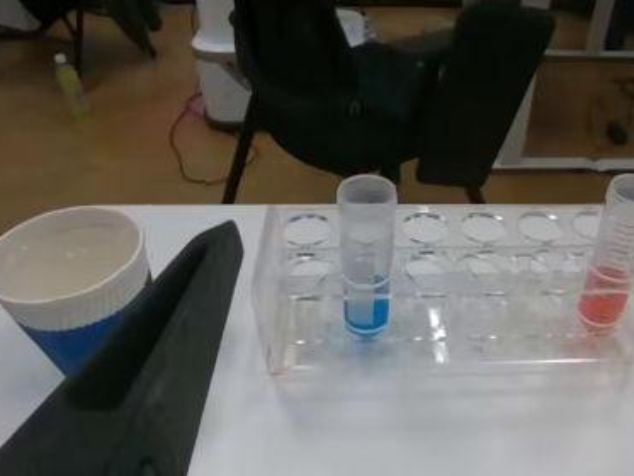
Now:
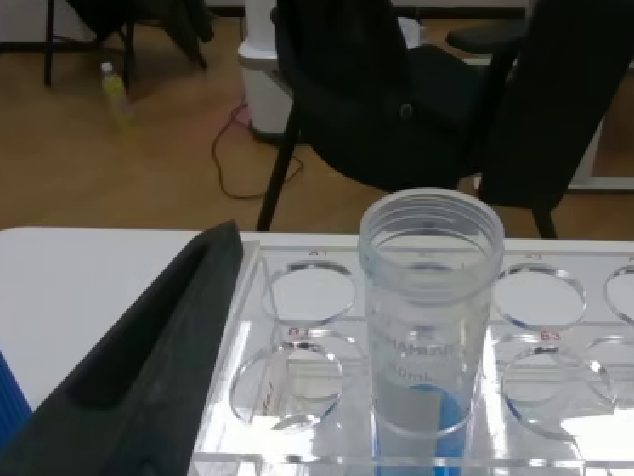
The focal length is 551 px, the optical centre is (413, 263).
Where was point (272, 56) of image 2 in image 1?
[227, 51]
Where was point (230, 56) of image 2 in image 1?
[182, 47]
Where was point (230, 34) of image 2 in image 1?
[179, 24]
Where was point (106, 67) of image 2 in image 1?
[59, 58]
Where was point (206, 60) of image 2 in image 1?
[155, 48]
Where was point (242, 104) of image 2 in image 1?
[196, 93]
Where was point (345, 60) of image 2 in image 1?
[300, 63]
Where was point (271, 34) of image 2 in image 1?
[228, 34]
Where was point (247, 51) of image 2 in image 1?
[200, 44]
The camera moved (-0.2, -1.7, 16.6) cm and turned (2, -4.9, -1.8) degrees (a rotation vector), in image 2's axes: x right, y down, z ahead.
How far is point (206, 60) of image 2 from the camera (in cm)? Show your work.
Same point in image 1: (155, 48)
Lens distortion: small
Without the rotation = (155, 48) rotated by (-2, 4.9, 1.8) degrees = (219, 70)
Disparity in x = 219 − 206 = 13 px
Pixels from centre = 219 − 413 = -194 px
Depth = (focal length × move right − pixels from centre × move ahead) ÷ disparity = (551 × (-0.2) − (-194) × 16.6) ÷ 13 = (-110.2 − (-3220.4)) ÷ 13 = 3110.2 ÷ 13 = 239.2 cm
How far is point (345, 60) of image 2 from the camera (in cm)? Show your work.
Same point in image 1: (300, 63)
Lens distortion: small
Without the rotation = (300, 63) rotated by (-2, 4.9, 1.8) degrees = (355, 84)
Disparity in y = 84 − 60 = 24 px
Pixels from centre = 84 − 263 = -179 px
Depth = (focal length × move down − pixels from centre × move ahead) ÷ disparity = (551 × (-1.7) − (-179) × 16.6) ÷ 24 = (-936.7 − (-2971.4)) ÷ 24 = 2034.7 ÷ 24 = 84.8 cm
